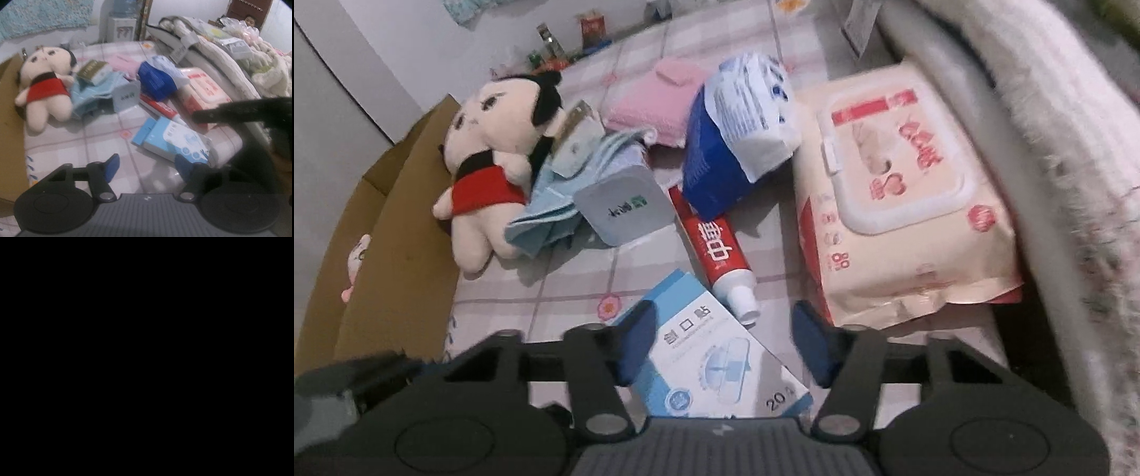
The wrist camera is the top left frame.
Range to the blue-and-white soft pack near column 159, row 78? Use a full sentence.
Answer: The blue-and-white soft pack near column 159, row 78 has a depth from the camera of 281 millimetres.
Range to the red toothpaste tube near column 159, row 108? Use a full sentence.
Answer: The red toothpaste tube near column 159, row 108 has a depth from the camera of 280 millimetres.
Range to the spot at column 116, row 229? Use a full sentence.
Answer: The spot at column 116, row 229 has a depth from the camera of 39 millimetres.
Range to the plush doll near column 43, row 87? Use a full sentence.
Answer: The plush doll near column 43, row 87 has a depth from the camera of 199 millimetres.
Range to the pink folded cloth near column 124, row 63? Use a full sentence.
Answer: The pink folded cloth near column 124, row 63 has a depth from the camera of 329 millimetres.
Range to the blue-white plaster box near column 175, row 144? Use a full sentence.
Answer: The blue-white plaster box near column 175, row 144 has a depth from the camera of 226 millimetres.
